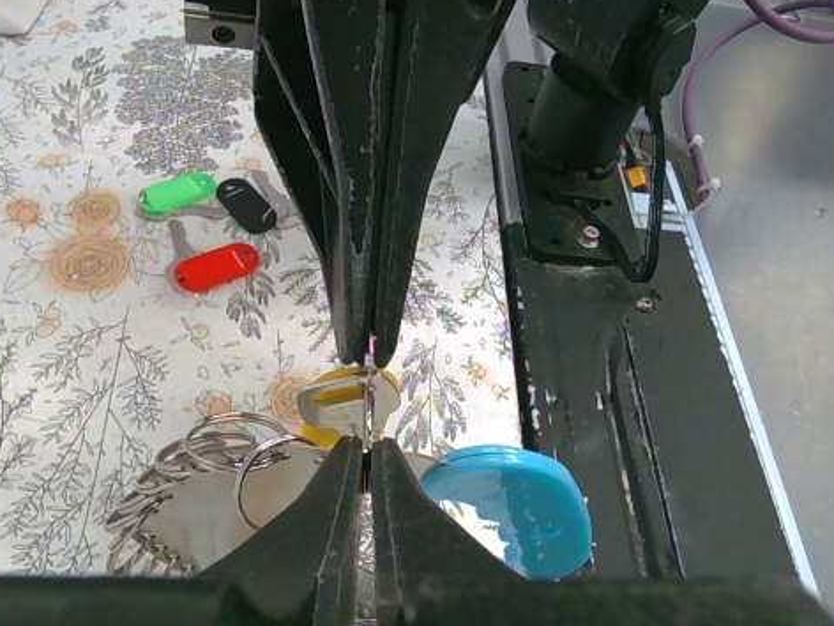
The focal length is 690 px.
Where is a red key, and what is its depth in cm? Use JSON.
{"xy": [202, 273], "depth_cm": 36.9}
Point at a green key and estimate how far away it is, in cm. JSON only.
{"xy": [166, 197], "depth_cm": 39.9}
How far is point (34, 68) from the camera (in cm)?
45.8
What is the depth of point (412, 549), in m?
0.087
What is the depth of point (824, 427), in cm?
36.8
